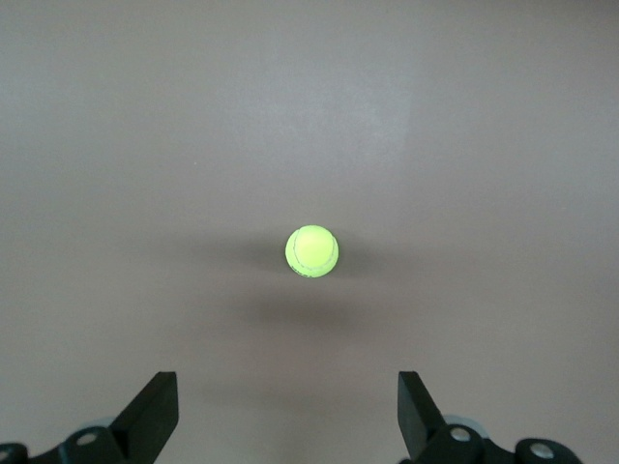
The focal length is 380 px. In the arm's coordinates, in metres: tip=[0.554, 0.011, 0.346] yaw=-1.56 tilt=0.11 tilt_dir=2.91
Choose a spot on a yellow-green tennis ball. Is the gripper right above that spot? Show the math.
Yellow-green tennis ball: pixel (312, 251)
Where the gripper would land: (310, 239)
Gap right in the image ≈ 0.003 m
Gap up in the image ≈ -0.015 m
Image right, in the arm's axes = (cos(yaw), sin(yaw)) = (cos(-1.56), sin(-1.56)) = (0.011, -1.000)
Image up, in the arm's axes = (-sin(yaw), cos(yaw)) = (1.000, 0.011)
Move = gap right × image right + gap up × image up = 0.003 × (0.011, -1.000) + (-0.015) × (1.000, 0.011) = (-0.015, -0.003) m
Target = tip + move = (0.554, 0.011) + (-0.015, -0.003) = (0.539, 0.008) m
Length of the move = √((-0.015)² + (-0.003)²) = 0.015 m
Lined up (within 0.02 m)? 0.015 < 0.02, so yes
